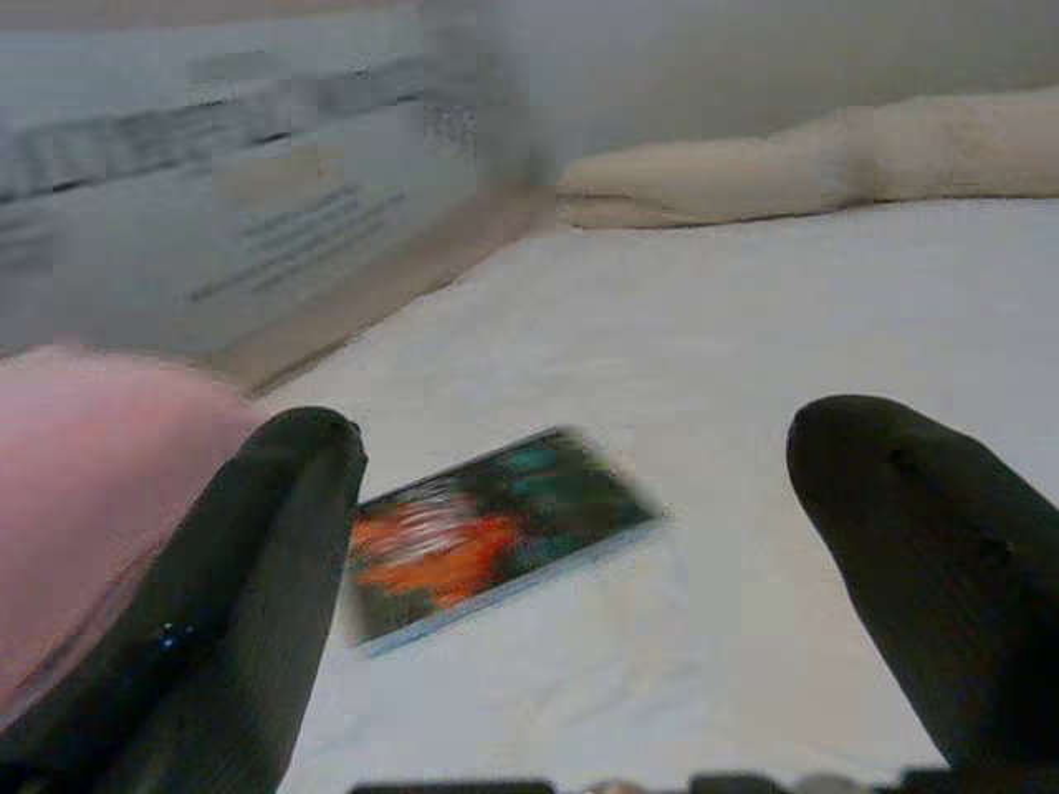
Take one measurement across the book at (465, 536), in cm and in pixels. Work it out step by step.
Real size ≈ 19.2 cm
Edge pixels: (353, 587), (613, 471)
Size in the image = √((613 − 353)² + (587 − 471)²) = 285 px
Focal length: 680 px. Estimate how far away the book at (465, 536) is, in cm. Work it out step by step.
Depth = focal length × real size / size in the image = 680 × 19.2 / 285 = 45.8 cm
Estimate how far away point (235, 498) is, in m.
0.073
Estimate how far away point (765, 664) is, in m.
0.327
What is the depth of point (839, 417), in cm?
9.2
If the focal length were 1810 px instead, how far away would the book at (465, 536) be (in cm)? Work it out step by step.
Depth = focal length × real size / size in the image = 1810 × 19.2 / 285 = 121.9 cm
